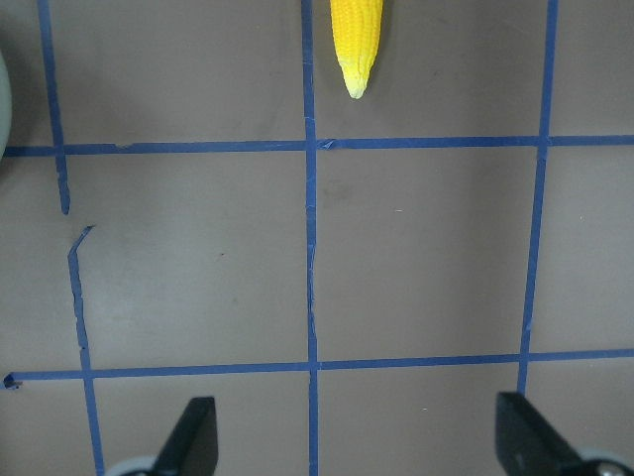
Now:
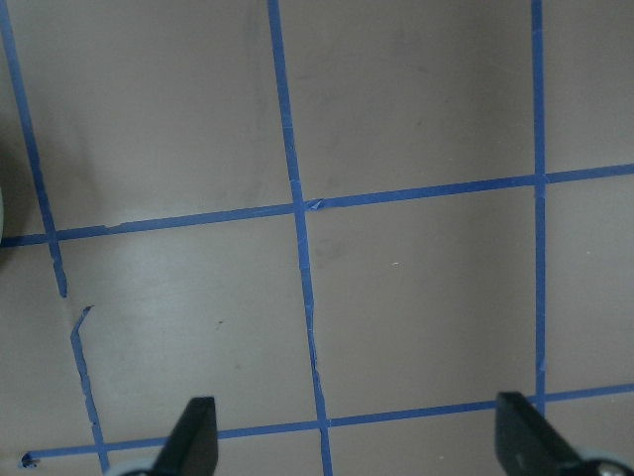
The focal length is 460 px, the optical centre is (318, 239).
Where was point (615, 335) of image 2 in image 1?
[599, 301]
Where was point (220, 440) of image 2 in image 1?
[209, 375]
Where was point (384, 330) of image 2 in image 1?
[382, 276]
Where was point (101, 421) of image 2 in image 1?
[90, 347]
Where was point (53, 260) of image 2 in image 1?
[59, 174]
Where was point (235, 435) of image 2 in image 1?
[226, 371]
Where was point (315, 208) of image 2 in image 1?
[327, 147]
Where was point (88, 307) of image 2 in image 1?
[89, 227]
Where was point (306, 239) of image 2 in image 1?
[315, 178]
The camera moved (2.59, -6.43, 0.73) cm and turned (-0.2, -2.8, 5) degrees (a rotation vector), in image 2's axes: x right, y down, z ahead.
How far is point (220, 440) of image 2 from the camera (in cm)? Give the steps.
Same point in image 1: (209, 375)
Lens distortion: small
With the camera's turn undone = (209, 375) rotated by (0.2, 2.8, -5) degrees = (245, 380)
Shift in y = 380 − 440 = -60 px
Pixels from centre = 380 − 239 = 141 px
Depth = (focal length × move down − pixels from centre × move ahead) / shift = (460 × (-6.43) − 141 × 0.73) / (-60) = (-2957.8 − 102.93) / (-60) = -3060.73 / (-60) = 51.0 cm
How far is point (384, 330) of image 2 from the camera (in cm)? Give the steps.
Same point in image 1: (382, 276)
Lens distortion: small
With the camera's turn undone = (382, 276) rotated by (0.2, 2.8, -5) degrees = (408, 268)
Shift in y = 268 − 330 = -62 px
Pixels from centre = 268 − 239 = 29 px
Depth = (focal length × move down − pixels from centre × move ahead) / shift = (460 × (-6.43) − 29 × 0.73) / (-62) = (-2957.8 − 21.17) / (-62) = -2978.97 / (-62) = 48.0 cm
